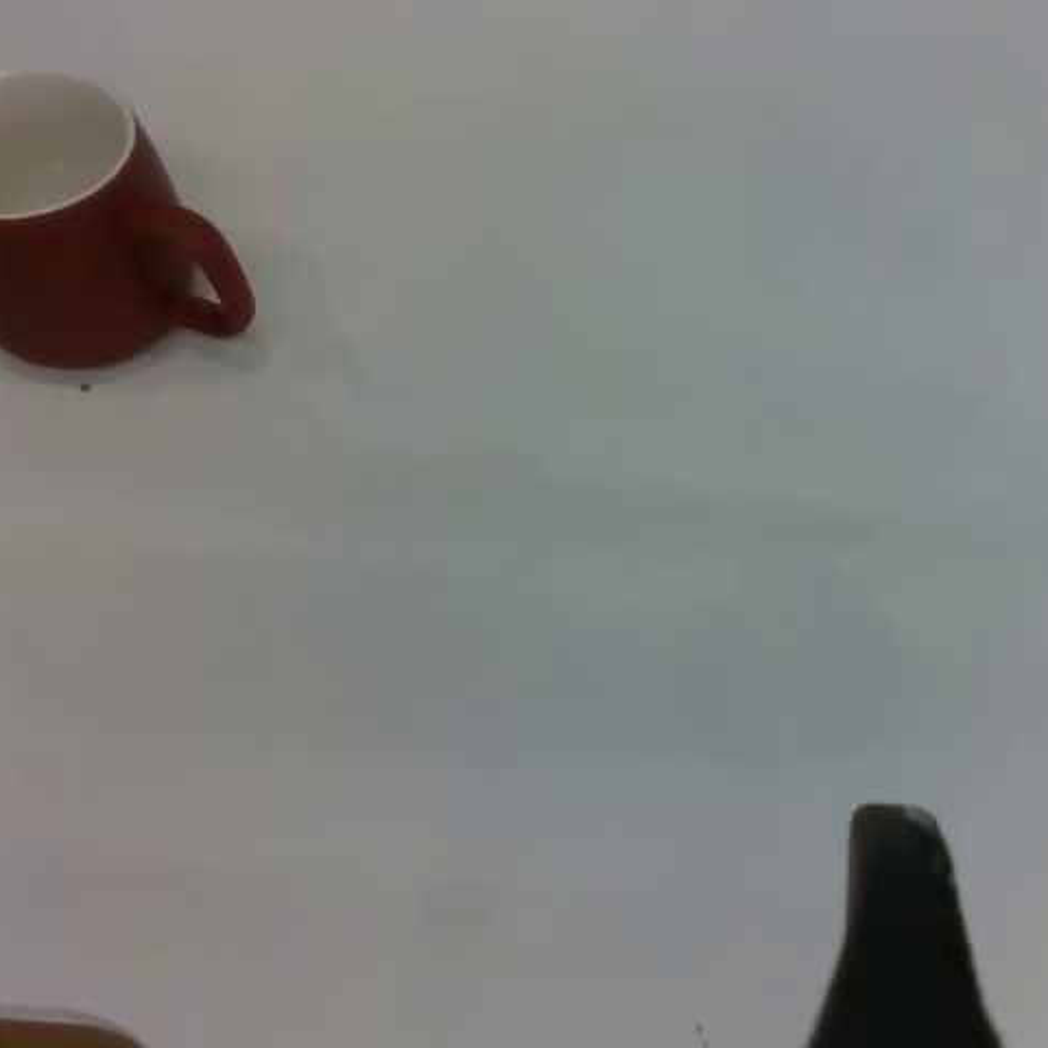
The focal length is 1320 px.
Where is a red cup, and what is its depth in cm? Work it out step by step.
Location: (97, 245)
Endpoints: (123, 101), (123, 359)
Size in pixels = 359 − 101 = 258 px
True size ≈ 10.3 cm
Distance = focal length × true size / size in pixels = 1320 × 10.3 / 258 = 52.7 cm
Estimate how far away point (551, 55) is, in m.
0.667
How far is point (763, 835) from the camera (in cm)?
48.1
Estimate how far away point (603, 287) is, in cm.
59.9
